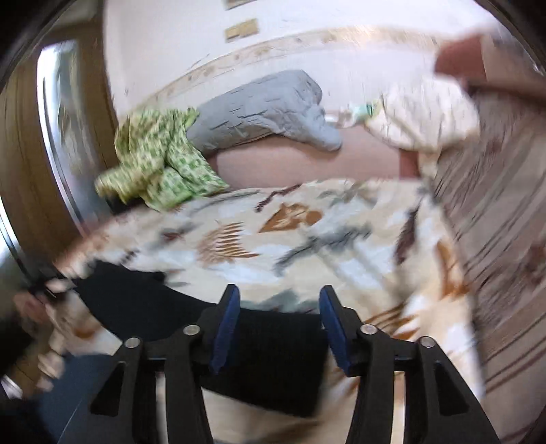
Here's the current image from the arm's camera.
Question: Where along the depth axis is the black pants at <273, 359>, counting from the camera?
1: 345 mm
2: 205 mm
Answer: 2: 205 mm

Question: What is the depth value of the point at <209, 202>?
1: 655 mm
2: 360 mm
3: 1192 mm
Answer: 1: 655 mm

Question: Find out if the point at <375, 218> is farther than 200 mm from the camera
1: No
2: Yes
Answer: 2: Yes

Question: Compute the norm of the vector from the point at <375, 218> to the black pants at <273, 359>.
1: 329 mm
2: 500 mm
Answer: 1: 329 mm

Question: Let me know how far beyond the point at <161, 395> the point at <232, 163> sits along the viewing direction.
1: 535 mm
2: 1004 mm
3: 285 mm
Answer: 1: 535 mm

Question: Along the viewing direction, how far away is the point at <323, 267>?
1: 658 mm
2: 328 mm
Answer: 2: 328 mm

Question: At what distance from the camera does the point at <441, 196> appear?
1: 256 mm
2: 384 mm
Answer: 2: 384 mm

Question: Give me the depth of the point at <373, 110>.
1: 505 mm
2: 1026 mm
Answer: 1: 505 mm

